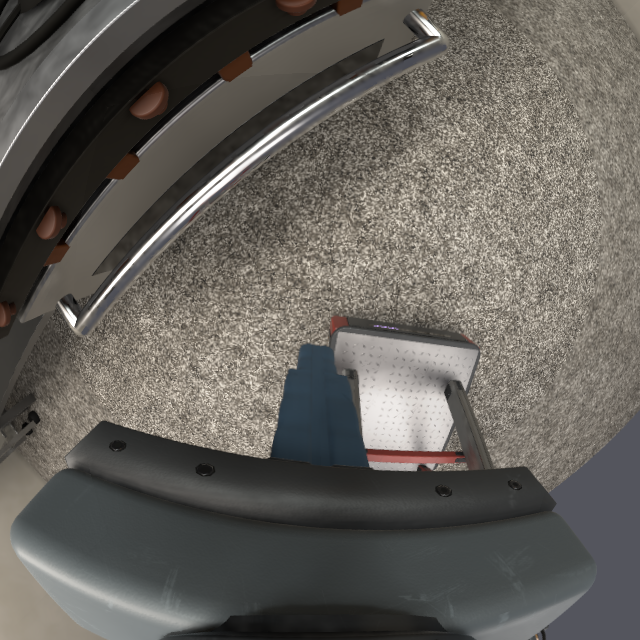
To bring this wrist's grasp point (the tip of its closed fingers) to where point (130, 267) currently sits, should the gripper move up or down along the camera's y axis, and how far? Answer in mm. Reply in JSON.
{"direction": "up", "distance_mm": 126}

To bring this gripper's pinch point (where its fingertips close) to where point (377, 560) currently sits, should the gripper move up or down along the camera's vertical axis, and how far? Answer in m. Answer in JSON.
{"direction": "down", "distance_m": 0.017}

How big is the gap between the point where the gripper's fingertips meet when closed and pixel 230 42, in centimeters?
41.2

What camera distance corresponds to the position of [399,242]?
1073mm

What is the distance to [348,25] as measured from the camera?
389 millimetres

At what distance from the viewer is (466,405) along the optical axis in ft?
2.99

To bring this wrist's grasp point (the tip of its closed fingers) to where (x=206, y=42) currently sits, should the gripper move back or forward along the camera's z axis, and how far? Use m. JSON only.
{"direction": "forward", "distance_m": 0.051}

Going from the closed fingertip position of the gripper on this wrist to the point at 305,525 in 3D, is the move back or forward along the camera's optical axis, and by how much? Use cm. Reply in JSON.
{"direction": "back", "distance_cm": 15.1}

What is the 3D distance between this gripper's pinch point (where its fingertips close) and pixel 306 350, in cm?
2.1

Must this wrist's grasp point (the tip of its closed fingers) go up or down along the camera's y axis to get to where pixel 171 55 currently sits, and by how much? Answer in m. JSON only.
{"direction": "up", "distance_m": 0.345}

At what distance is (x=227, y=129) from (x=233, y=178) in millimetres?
173

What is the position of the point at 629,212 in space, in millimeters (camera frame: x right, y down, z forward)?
(1601, -556, 992)

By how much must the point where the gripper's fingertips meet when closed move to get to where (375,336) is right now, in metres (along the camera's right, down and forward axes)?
(0.177, 0.024, 0.769)

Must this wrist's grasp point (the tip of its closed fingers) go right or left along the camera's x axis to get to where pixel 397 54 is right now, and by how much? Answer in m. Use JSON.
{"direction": "right", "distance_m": 0.139}

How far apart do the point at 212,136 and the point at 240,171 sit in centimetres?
15.6

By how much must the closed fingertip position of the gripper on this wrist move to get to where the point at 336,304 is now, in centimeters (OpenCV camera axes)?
(6.3, -8.4, 93.4)

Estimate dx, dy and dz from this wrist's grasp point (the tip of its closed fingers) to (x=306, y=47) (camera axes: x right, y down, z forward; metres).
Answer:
(-0.020, -0.505, 0.199)

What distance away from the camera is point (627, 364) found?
124.8 cm

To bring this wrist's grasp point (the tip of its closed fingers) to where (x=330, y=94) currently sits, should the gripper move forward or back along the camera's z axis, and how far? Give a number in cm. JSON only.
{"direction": "forward", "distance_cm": 22.3}

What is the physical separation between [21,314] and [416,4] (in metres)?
1.08
